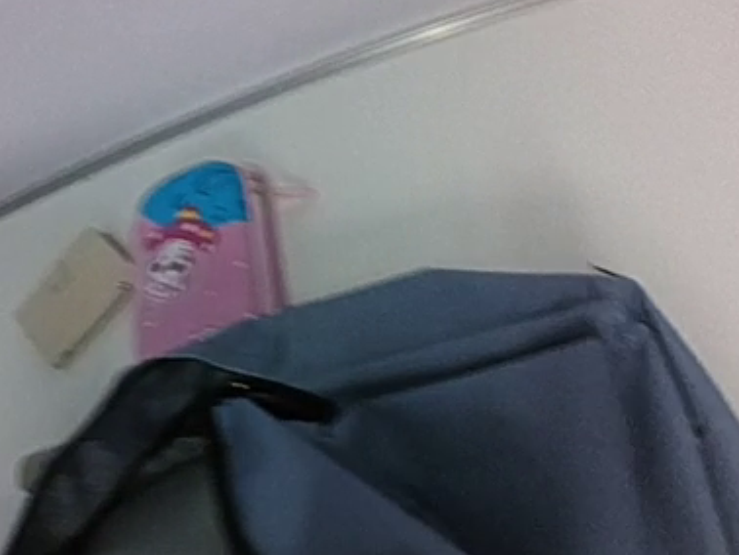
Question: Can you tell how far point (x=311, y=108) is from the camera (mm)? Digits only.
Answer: 507

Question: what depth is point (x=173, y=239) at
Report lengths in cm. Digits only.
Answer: 43.6

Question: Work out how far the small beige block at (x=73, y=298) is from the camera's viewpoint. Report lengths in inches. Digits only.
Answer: 18.9

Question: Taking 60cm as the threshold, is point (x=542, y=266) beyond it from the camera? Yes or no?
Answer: no

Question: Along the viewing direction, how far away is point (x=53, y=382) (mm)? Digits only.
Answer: 462

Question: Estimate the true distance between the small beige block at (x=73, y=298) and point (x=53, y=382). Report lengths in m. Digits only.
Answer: 0.067

